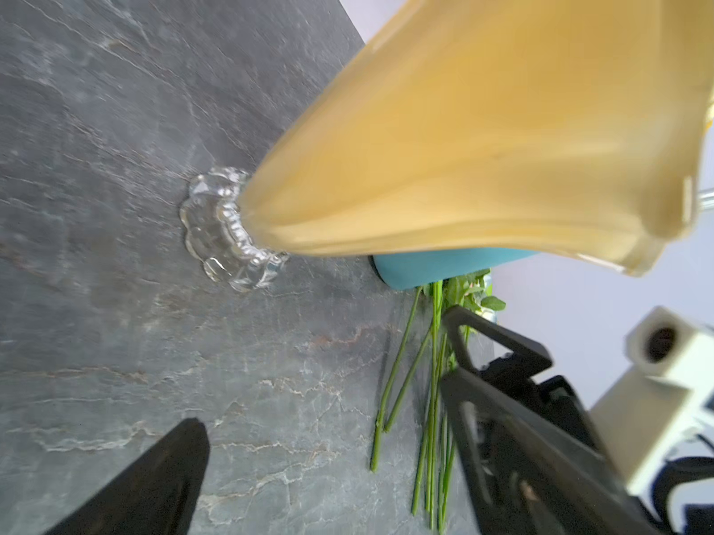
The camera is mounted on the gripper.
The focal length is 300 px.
What's the depth of the surface at (51,140) in this frame? -> 14.9 cm.
Let me check the distance from the surface at (51,140) to the surface at (115,494). -> 17.3 cm.
Estimate the distance from the camera to the surface at (87,265). -> 15.3 cm.
Range to the surface at (628,507)? -> 15.3 cm.
